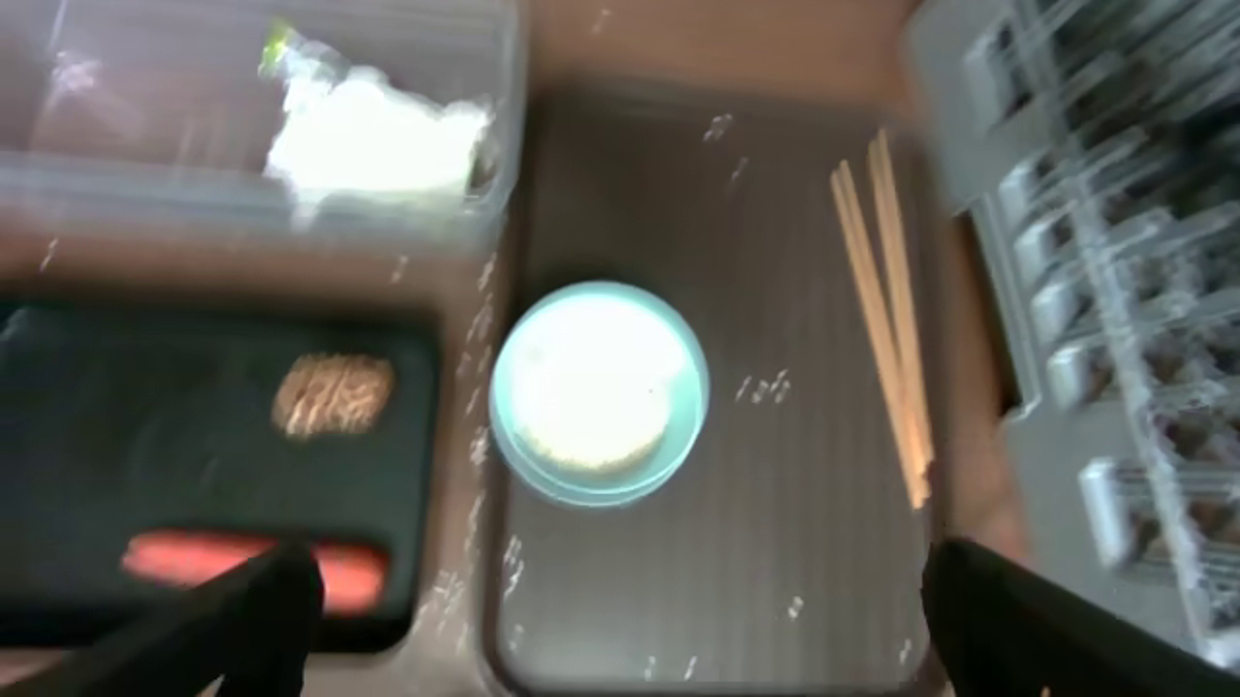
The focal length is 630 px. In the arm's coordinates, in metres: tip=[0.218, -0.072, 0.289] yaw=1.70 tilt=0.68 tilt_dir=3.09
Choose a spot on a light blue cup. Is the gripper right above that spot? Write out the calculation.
Light blue cup: pixel (574, 486)
Going straight down, the gripper lands at: (551, 506)
Error right in the picture: about 0.012 m
Error up in the picture: about 0.013 m
Picture right, in the arm's axes = (cos(yaw), sin(yaw)) = (cos(1.70), sin(1.70)) = (-0.129, 0.992)
Picture up, in the arm's axes = (-sin(yaw), cos(yaw)) = (-0.992, -0.129)
Move = error right * picture right + error up * picture up = 0.012 * (-0.129, 0.992) + 0.013 * (-0.992, -0.129) = (-0.014, 0.010) m
New position = tip + move = (0.218, -0.072) + (-0.014, 0.010) = (0.204, -0.062) m
Length of the move = sqrt((-0.014)^2 + 0.010^2) = 0.017 m
Lined up (within 0.02 m)? 0.017 < 0.02, so yes
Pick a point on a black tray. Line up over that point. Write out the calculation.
Black tray: pixel (144, 448)
Going straight down, the gripper lands at: (551, 506)
Error right in the picture: about -0.233 m
Error up in the picture: about 0.029 m
Picture right, in the arm's axes = (cos(yaw), sin(yaw)) = (cos(1.70), sin(1.70)) = (-0.129, 0.992)
Picture up, in the arm's axes = (-sin(yaw), cos(yaw)) = (-0.992, -0.129)
Move = error right * picture right + error up * picture up = -0.233 * (-0.129, 0.992) + 0.029 * (-0.992, -0.129) = (0.001, -0.235) m
New position = tip + move = (0.218, -0.072) + (0.001, -0.235) = (0.219, -0.307) m
Length of the move = sqrt(0.001^2 + (-0.235)^2) = 0.235 m
Already lined up (within 0.02 m)? 0.235 >= 0.02, so no
